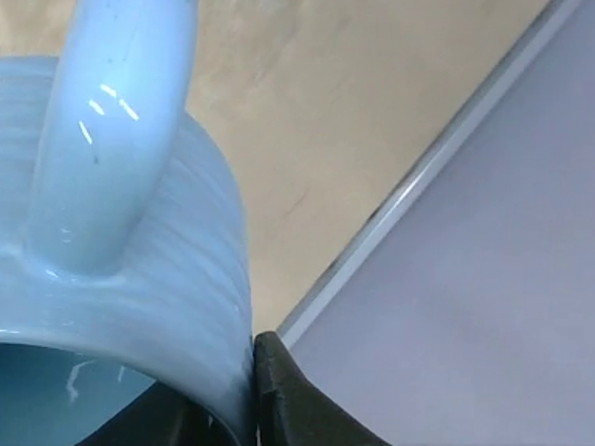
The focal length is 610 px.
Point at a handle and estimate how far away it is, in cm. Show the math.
Pixel: (124, 67)
Endpoints: (53, 87), (178, 119)
Size in pixels = sqrt((178 - 53)^2 + (119 - 87)^2) = 129 px
Actual size: about 1.7 cm
Depth = focal length * actual size / size in pixels = 610 * 1.7 / 129 = 8.0 cm
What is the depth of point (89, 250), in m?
0.09
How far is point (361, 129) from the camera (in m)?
0.34
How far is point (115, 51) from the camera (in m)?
0.08
